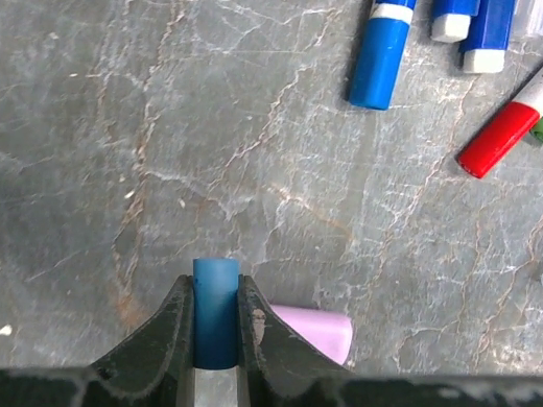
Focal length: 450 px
What's the blue cap at x=380, y=54's width, in centimeters? 1.5
